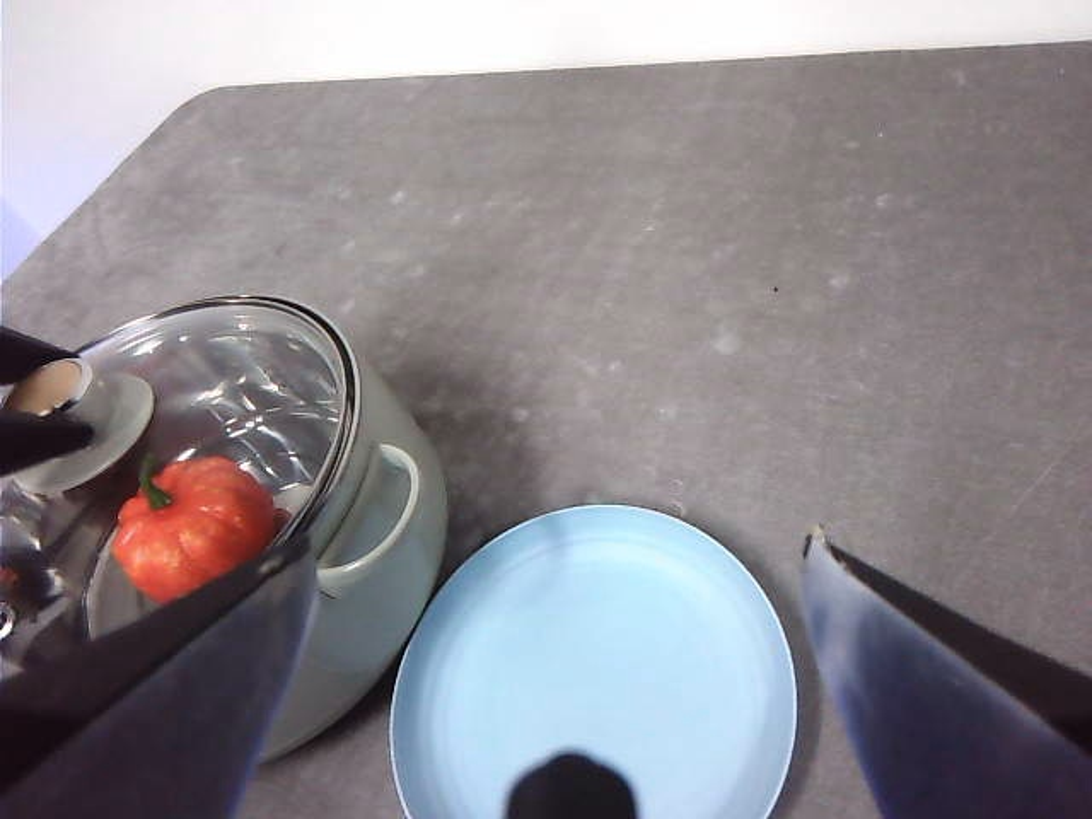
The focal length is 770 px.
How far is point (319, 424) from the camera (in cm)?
49.4
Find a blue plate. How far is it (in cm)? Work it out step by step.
Position in the image: (604, 635)
Opposite edges: (401, 662), (790, 662)
Span in the image = 790 - 401 = 389 px
Actual span ≈ 20.1 cm
Distance from the camera = focal length · actual span / span in the image = 770 · 20.1 / 389 = 39.8 cm
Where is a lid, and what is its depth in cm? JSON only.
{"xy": [248, 374], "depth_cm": 48.1}
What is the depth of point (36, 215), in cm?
138.2
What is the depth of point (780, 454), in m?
0.453
